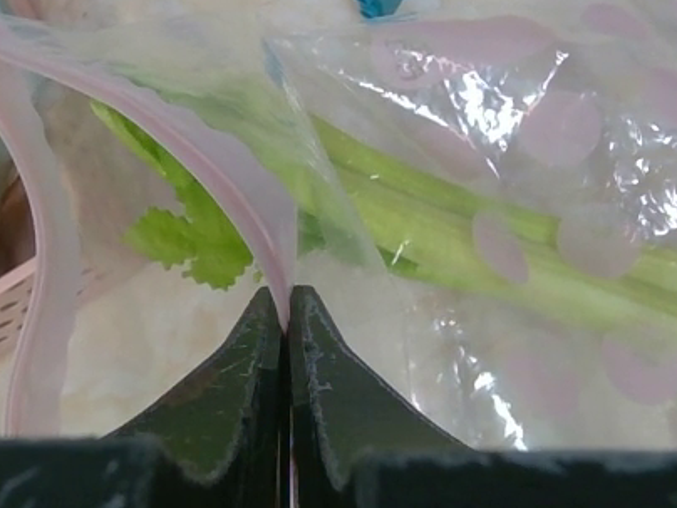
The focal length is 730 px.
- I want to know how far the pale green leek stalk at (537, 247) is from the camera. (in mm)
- 294mm
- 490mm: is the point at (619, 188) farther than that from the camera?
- no
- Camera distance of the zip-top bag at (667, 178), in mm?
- 292mm
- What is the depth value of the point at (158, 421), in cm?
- 8.3cm
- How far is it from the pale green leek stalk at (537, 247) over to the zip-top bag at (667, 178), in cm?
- 5.8cm
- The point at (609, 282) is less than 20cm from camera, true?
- no
